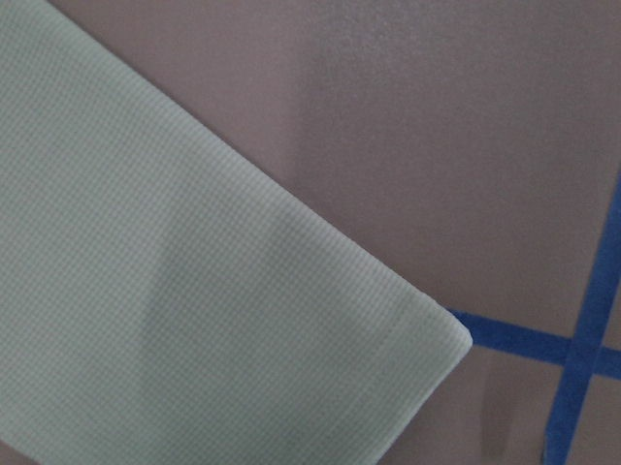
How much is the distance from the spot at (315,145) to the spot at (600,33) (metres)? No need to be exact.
I'd say 0.10 metres.
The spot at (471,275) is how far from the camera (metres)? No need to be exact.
Roughly 0.15 metres.
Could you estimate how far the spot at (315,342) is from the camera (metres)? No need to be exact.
I'd say 0.15 metres.
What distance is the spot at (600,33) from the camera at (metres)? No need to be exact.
0.15 metres.
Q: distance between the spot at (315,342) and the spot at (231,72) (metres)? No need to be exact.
roughly 0.10 metres
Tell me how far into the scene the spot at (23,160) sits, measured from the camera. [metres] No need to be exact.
About 0.15 metres.
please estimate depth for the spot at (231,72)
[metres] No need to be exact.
About 0.15 metres from the camera.
